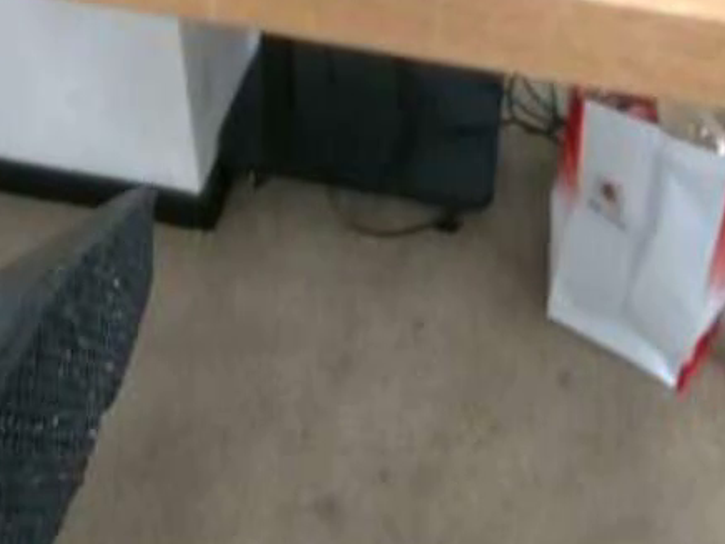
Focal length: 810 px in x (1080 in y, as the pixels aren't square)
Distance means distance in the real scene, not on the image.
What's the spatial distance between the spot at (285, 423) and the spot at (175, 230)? ~33.3 centimetres
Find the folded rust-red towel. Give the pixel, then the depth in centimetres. I'd need a view that shows the folded rust-red towel, and this one doesn't.
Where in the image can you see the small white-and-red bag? (660, 233)
